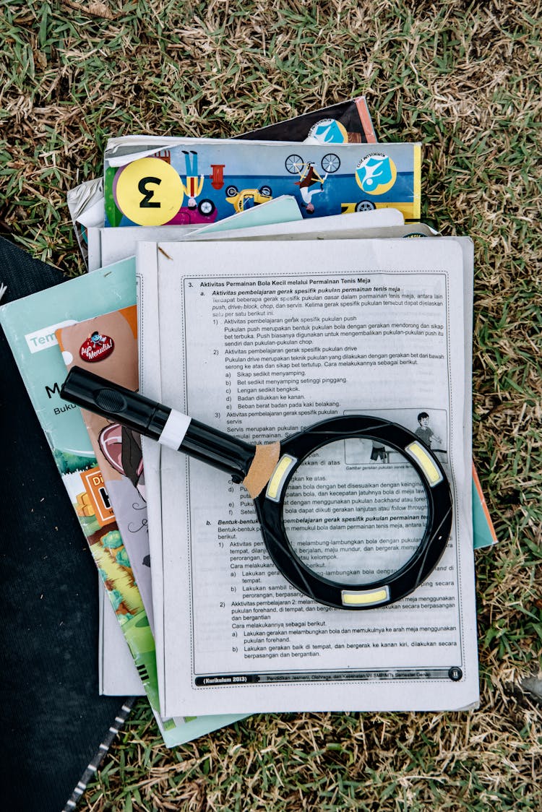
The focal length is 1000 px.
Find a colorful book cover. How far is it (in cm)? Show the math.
Location: (253, 178)
Edge pixels: (104, 180), (418, 175)
Span in pixels = √((418 − 104)² + (180 − 175)²) = 314 px
Physical span ≈ 20.3 cm
Depth = focal length × physical span / span in pixels = 1000 × 20.3 / 314 = 64.6 cm
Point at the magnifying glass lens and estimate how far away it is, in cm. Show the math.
Location: (354, 511)
Edge pixels: (315, 572), (395, 451)
Span in pixels = √((395 − 315)² + (572 − 451)²) = 145 px
Physical span ≈ 8.7 cm
Depth = focal length × physical span / span in pixels = 1000 × 8.7 / 145 = 60.0 cm
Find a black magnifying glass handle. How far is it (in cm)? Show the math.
Location: (159, 421)
Edge pixels: (65, 381), (248, 464)
Span in pixels = √((248 − 65)² + (464 − 381)²) = 201 px
Physical span ≈ 11.9 cm
Depth = focal length × physical span / span in pixels = 1000 × 11.9 / 201 = 59.2 cm
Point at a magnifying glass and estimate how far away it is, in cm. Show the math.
Location: (317, 493)
Edge pixels: (66, 380), (444, 549)
Span in pixels = √((444 − 66)² + (549 − 380)²) = 414 px
Physical span ≈ 24.5 cm
Depth = focal length × physical span / span in pixels = 1000 × 24.5 / 414 = 59.2 cm
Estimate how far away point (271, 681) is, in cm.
61.7
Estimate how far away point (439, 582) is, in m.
0.617
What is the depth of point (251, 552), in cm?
61.5
